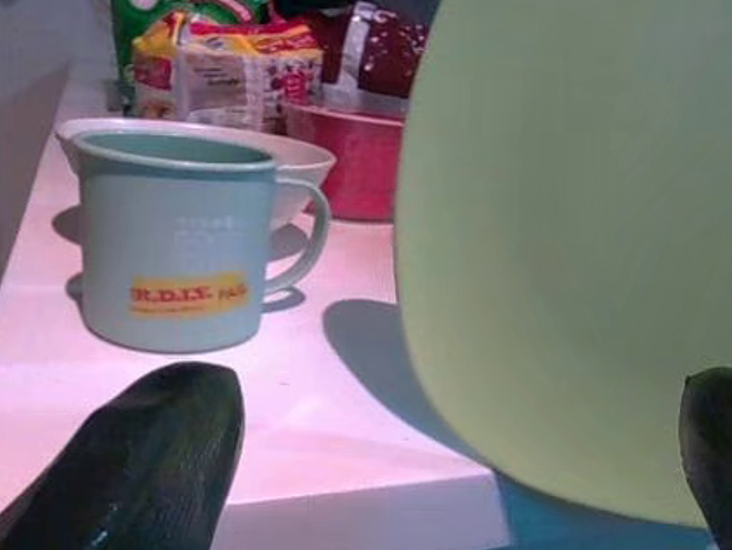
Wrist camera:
Question: Distance of the surface at 156,384 from the lens?
Answer: ~3.5 inches

Question: How far is the surface at 708,373 from me, looking through this camera?
Answer: ~3.9 inches

Question: Is the surface at 460,472 in front of the surface at 710,500, as seen from the camera?
Answer: no

Question: depth of the surface at 526,104
Answer: ~9.2 inches

